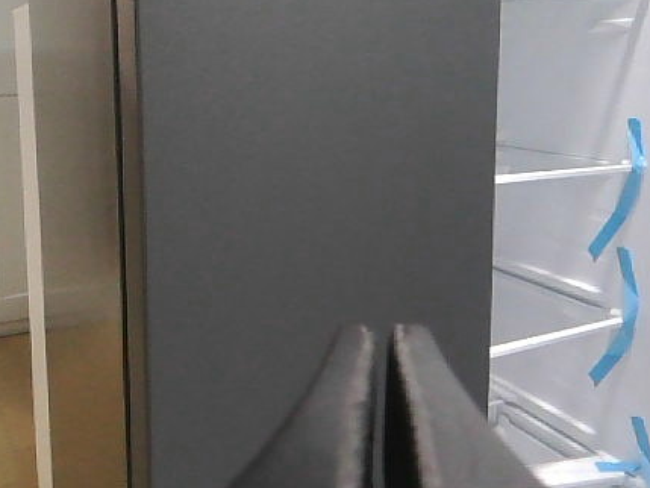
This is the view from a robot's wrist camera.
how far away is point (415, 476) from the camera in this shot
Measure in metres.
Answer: 0.080 metres
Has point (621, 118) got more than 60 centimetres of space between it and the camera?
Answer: yes
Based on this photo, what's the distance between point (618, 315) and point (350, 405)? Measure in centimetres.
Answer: 108.3 centimetres
